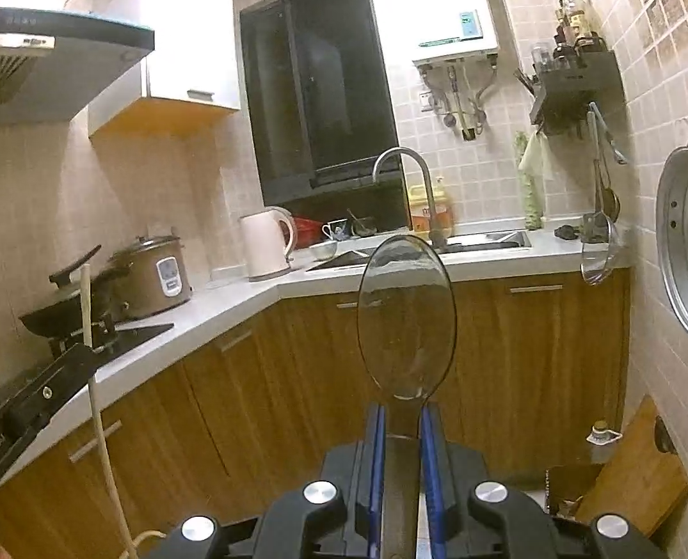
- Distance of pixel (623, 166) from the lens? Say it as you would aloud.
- Seventy-four centimetres.
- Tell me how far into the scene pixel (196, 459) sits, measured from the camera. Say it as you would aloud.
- Eighty-three centimetres.
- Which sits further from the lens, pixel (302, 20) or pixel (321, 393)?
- Pixel (302, 20).
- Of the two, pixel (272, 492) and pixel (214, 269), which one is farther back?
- Pixel (214, 269).
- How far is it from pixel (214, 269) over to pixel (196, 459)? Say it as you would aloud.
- One hundred six centimetres.
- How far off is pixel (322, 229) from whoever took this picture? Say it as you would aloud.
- One hundred eighty centimetres.
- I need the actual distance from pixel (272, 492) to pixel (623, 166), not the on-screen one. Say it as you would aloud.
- One hundred thirty-one centimetres.
